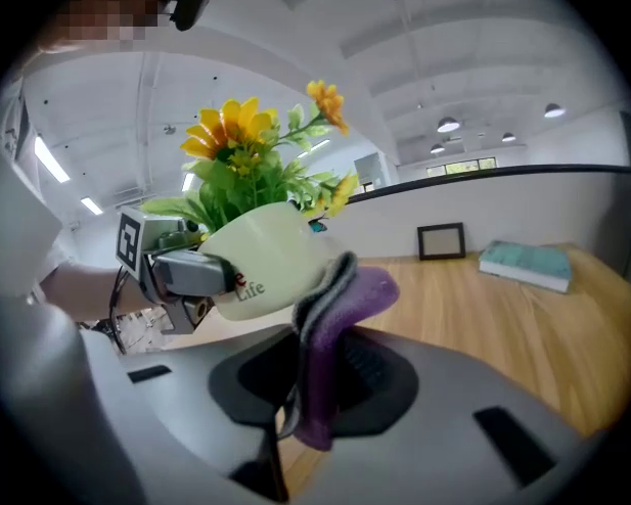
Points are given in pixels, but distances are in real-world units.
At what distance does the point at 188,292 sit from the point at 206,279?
2.5 cm

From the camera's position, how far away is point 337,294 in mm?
84

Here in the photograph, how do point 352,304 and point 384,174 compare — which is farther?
point 384,174

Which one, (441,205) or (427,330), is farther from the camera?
(441,205)

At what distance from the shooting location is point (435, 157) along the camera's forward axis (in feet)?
13.552

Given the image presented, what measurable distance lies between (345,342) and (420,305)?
301mm

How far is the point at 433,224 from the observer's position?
43.7cm

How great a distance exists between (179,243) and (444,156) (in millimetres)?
6943

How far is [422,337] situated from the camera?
215 millimetres

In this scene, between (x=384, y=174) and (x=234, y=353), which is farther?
(x=384, y=174)

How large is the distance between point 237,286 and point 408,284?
411mm

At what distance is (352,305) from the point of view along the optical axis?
8.3 cm

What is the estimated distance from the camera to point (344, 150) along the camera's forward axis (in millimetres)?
4251

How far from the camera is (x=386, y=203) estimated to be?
0.510m

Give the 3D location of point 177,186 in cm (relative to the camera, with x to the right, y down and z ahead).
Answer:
(-443.9, -206.6, 368.6)

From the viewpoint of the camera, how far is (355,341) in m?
0.077

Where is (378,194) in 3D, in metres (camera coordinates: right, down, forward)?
(0.231, -0.209, 0.514)
